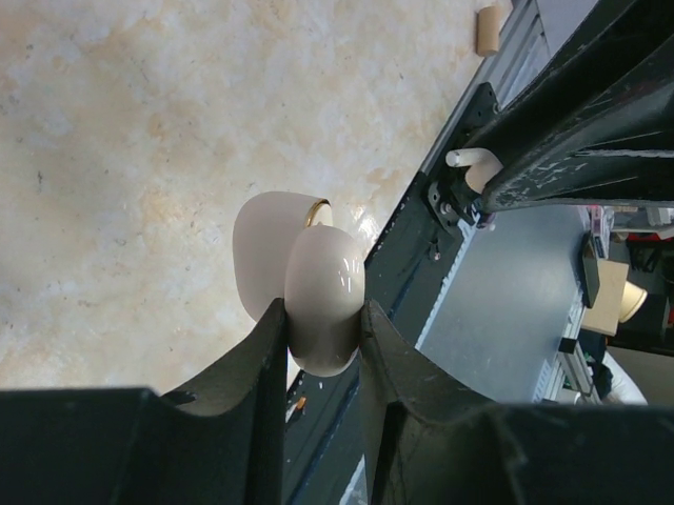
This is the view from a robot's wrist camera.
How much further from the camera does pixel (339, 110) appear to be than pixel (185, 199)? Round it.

4 inches.

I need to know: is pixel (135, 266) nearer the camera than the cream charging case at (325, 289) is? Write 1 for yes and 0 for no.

0

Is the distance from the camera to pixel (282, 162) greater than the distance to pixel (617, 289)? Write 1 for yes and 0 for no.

0

